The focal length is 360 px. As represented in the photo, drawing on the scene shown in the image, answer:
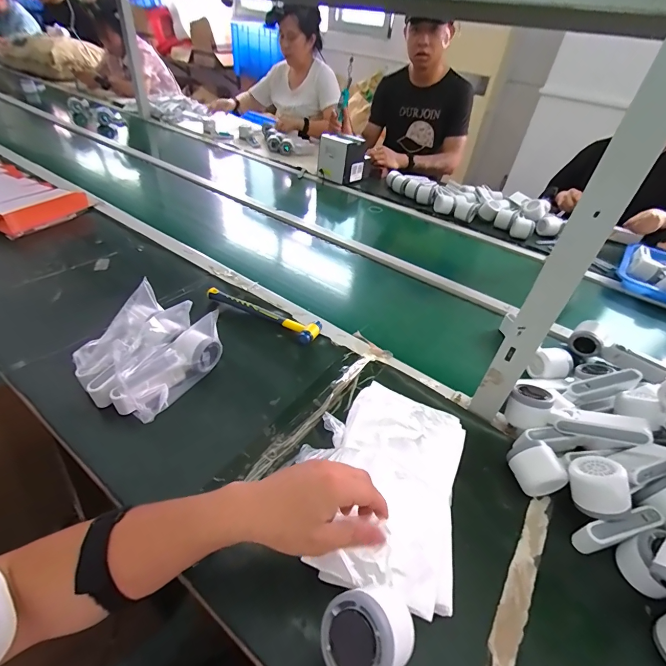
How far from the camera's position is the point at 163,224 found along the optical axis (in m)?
1.58

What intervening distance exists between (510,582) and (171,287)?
74.5 cm

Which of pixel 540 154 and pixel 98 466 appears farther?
pixel 540 154

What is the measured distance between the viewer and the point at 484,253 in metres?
2.04

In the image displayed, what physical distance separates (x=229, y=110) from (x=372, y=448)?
186.8 cm

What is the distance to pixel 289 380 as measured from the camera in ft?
1.96

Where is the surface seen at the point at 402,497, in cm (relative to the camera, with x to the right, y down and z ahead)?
(7.9, 18.6, 40.8)

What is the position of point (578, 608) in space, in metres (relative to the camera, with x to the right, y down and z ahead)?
(0.269, 0.302, 0.395)

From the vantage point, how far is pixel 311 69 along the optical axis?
67.29 inches

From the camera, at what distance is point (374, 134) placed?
1.64 meters

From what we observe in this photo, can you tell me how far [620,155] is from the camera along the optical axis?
1.058 ft

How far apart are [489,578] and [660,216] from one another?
1.19 meters

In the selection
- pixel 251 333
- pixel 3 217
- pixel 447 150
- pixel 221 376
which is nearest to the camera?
pixel 221 376

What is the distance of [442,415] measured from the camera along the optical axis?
497 millimetres

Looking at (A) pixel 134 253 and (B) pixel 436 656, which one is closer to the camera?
(B) pixel 436 656

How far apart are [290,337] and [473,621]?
47.1 cm

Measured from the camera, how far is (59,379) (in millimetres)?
542

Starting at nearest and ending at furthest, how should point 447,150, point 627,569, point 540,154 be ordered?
1. point 627,569
2. point 447,150
3. point 540,154

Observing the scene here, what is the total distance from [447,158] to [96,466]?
1594 millimetres

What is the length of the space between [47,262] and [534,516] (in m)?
1.00

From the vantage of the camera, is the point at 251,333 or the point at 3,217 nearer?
the point at 251,333

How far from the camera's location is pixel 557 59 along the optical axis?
1799 millimetres

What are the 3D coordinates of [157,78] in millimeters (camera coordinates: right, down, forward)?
(-1066, -1549, 2195)
